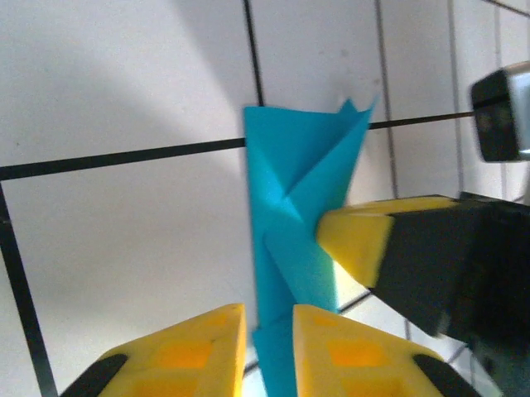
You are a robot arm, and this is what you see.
How far ahead of the fingertips, along the gripper's axis, is the paper at [302, 153] (millimeters)? Leave out the unit. Answer: 87
Left/right offset of the paper at [302, 153] with respect to the end effector (millimeters)? Leave out the unit. Use signs: + is right. Answer: +17
Please report the up or down distance, in the wrist camera image, between the gripper's pointing line and the paper at [302, 153]. Measure in millimeters. Leave out the unit. Use signs: + is up. Answer: +21
